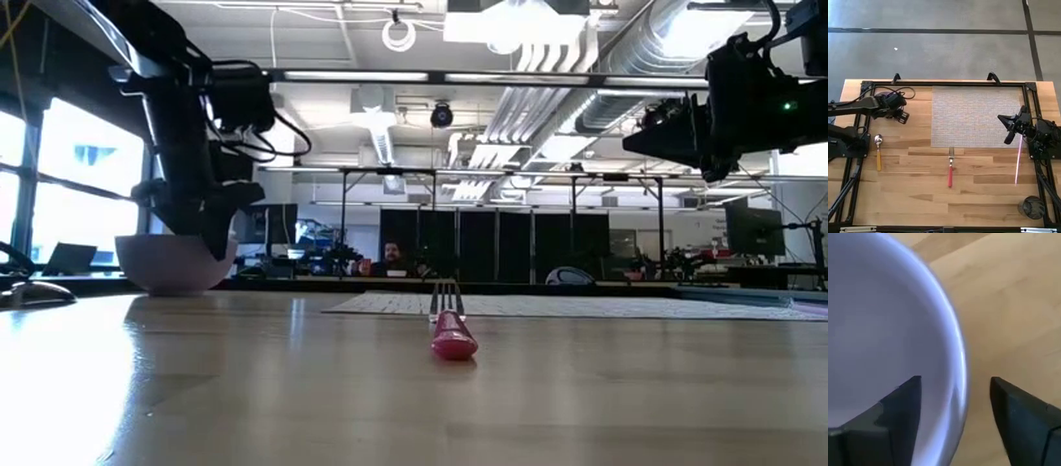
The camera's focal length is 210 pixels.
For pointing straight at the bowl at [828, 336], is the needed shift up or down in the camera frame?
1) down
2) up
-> 2) up
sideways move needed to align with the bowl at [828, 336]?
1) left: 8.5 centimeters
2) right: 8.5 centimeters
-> 1) left: 8.5 centimeters
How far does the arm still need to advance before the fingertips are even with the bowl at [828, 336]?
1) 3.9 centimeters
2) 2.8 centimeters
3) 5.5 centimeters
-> 1) 3.9 centimeters
